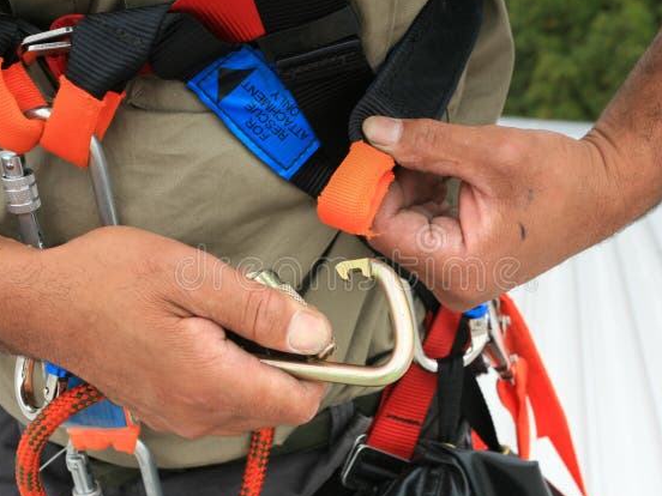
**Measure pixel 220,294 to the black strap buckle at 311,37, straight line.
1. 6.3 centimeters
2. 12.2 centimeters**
2

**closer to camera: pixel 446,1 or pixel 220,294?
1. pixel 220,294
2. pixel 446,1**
1

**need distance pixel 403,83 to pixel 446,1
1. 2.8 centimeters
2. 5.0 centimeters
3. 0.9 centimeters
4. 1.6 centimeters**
2

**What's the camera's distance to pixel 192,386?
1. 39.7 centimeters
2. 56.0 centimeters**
1

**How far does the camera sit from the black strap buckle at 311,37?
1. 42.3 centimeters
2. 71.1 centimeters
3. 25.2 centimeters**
1

